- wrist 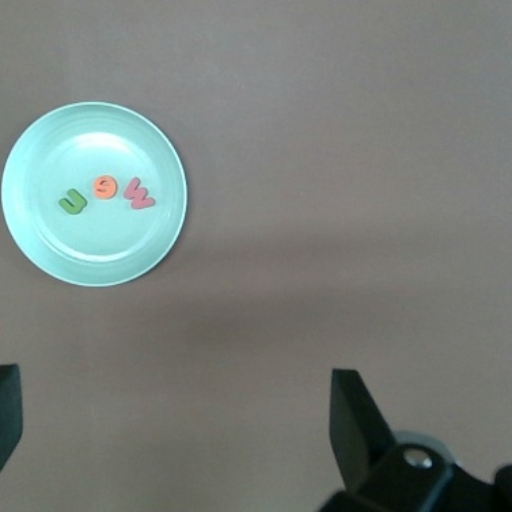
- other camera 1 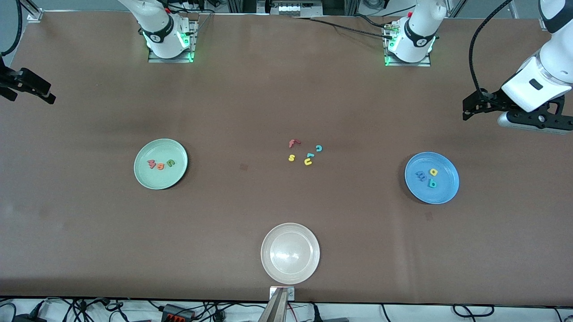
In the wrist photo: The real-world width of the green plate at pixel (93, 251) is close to 199mm.
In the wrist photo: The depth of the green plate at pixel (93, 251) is 586mm.
